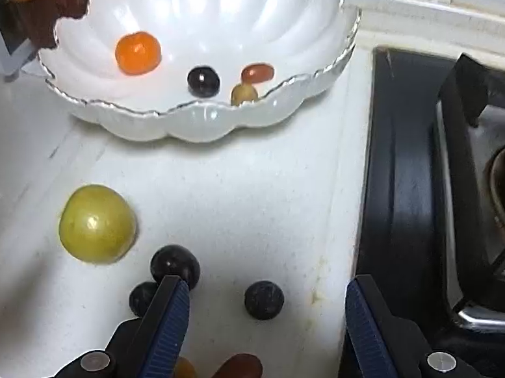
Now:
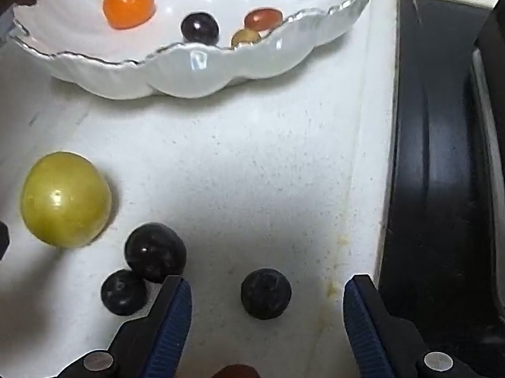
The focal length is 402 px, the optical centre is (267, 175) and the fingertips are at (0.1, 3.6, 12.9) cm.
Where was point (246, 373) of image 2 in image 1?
[250, 361]
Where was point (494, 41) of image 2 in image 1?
[452, 95]
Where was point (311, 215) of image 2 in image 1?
[298, 239]
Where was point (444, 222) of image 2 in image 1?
[405, 244]
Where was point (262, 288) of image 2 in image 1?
[262, 295]
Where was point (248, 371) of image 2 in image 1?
[252, 359]
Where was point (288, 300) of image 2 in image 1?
[282, 305]
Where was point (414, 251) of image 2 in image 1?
[381, 267]
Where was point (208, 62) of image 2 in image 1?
[218, 115]
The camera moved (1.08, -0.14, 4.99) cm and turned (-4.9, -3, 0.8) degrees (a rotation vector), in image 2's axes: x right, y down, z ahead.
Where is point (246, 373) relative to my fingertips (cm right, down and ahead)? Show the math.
In image 1: (250, 361)
Lens distortion: noticeable, but triangulation still works here
Corrected for the turn = (250, 361) rotated by (4.9, 3, -0.8) degrees = (274, 321)
Shift in y = 321 - 373 = -52 px
Pixels from centre = 321 - 175 = 146 px
Depth = (focal length * move down - pixels from centre * move ahead) / shift = (402 * (-0.14) - 146 * 4.99) / (-52) = (-56.28 - 728.54) / (-52) = -784.82 / (-52) = 15.1 cm
Right of the camera ~ -0.9 cm
Down from the camera ~ 8.2 cm
From the fingertips = (right, down, depth) - fingertips = (-0.9, 8.2, 15.1) - (0.1, 3.6, 12.9) = (-1.0, 4.6, 2.2) cm
If I closed now, would that point be between the fingertips? no
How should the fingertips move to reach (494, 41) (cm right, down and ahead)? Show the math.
In image 1: (452, 95)
Lens distortion: too large to triangulate
Estimated depth ~ 21.2 cm
Right of the camera ~ 14.2 cm
Down from the camera ~ -8.4 cm
From the fingertips = (right, down, depth) - fingertips = (14.2, -8.4, 21.2) - (0.1, 3.6, 12.9) = (14.1, -12.0, 8.3) cm
If I closed now, would that point be between the fingertips? no
